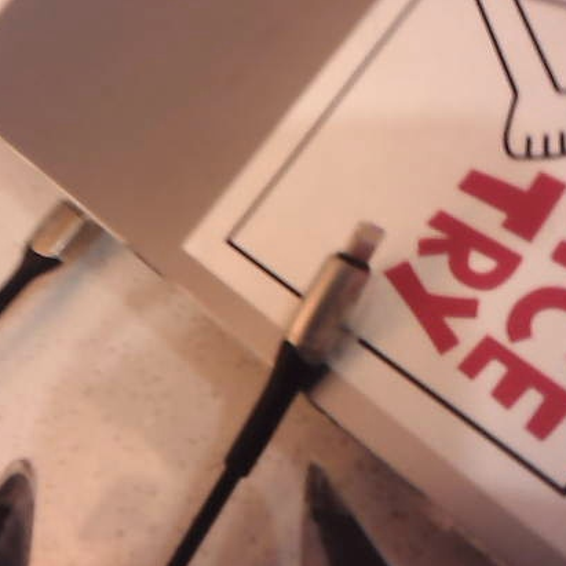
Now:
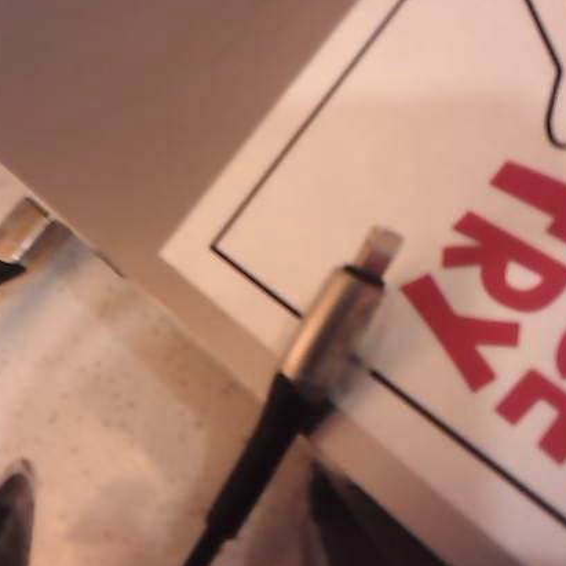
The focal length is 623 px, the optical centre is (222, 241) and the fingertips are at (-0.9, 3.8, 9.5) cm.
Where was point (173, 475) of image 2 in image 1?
[193, 436]
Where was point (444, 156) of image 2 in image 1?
[420, 164]
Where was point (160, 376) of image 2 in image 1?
[181, 354]
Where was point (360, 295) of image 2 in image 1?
[349, 277]
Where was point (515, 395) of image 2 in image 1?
[474, 356]
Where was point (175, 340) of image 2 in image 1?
[195, 322]
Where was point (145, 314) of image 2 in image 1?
[168, 300]
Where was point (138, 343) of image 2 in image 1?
[161, 325]
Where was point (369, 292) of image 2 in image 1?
[357, 275]
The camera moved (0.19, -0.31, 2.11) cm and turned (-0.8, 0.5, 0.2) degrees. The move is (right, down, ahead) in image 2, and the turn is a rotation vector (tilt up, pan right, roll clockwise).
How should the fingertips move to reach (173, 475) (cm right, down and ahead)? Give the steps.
In image 1: (193, 436)
Lens distortion: small
With the camera's turn undone = (193, 436) rotated by (0.8, -0.5, -0.2) degrees = (188, 427)
Shift in y = 427 - 475 = -48 px
Pixels from centre = 427 - 241 = 186 px
Depth = (focal length · move down - pixels from centre · move ahead) / shift = (623 · (-0.31) - 186 · 2.11) / (-48) = (-193.13 - 392.46) / (-48) = -585.59 / (-48) = 12.2 cm
Right of the camera = (x - centre x) · depth / focal length = (173 - 222) · 12.2 / 623 = -1.0 cm
Down from the camera = (y - centre y) · depth / focal length = (475 - 241) · 12.2 / 623 = 4.6 cm
From the fingertips = (right, down, depth) - fingertips = (-1.0, 4.6, 12.2) - (-0.9, 3.8, 9.5) = (-0.1, 0.8, 2.7) cm
Between the fingers? no
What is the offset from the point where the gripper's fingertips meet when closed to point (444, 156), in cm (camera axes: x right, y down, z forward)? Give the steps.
In image 1: (420, 164)
Lens distortion: small
With the camera's turn undone = (420, 164) rotated by (0.8, -0.5, -0.2) degrees = (414, 155)
Shift in x = 414 - 444 = -30 px
Pixels from centre = 414 - 222 = 192 px
Depth = (focal length · move right - pixels from centre · move ahead) / shift = (623 · 0.19 - 192 · 2.11) / (-30) = (118.37 - 405.12) / (-30) = -286.75 / (-30) = 9.6 cm
Right of the camera = (x - centre x) · depth / focal length = (444 - 222) · 9.6 / 623 = 3.4 cm
Down from the camera = (y - centre y) · depth / focal length = (156 - 241) · 9.6 / 623 = -1.3 cm
From the fingertips = (right, down, depth) - fingertips = (3.4, -1.3, 9.6) - (-0.9, 3.8, 9.5) = (4.3, -5.1, 0.1) cm
Between the fingers? no
